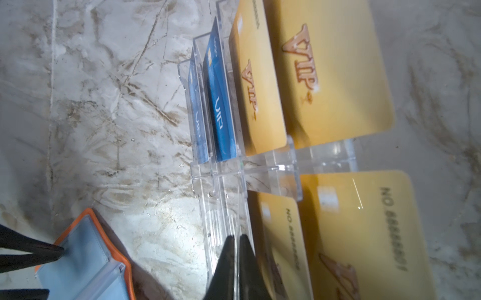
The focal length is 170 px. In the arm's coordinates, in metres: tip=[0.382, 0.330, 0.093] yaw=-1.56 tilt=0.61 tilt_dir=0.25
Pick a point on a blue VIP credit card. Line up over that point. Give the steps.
Blue VIP credit card: at (198, 116)
Spot straight below the gripper: (248, 212)
Gap right in the image ≈ -0.049 m
Gap up in the image ≈ 0.092 m
Image right, in the arm's axes = (cos(yaw), sin(yaw)) = (cos(-1.56), sin(-1.56)) = (0.011, -1.000)
Image up, in the arm's axes = (-sin(yaw), cos(yaw)) = (1.000, 0.011)
Move = gap right · image right + gap up · image up = -0.049 · (0.011, -1.000) + 0.092 · (1.000, 0.011) = (0.091, 0.050) m
New position = tip + move = (0.382, 0.330) + (0.091, 0.050) = (0.473, 0.380) m
Length of the move = √(0.091² + 0.050²) = 0.104 m
Lined up before the move (within 0.02 m)? 0.104 ≥ 0.02, so no
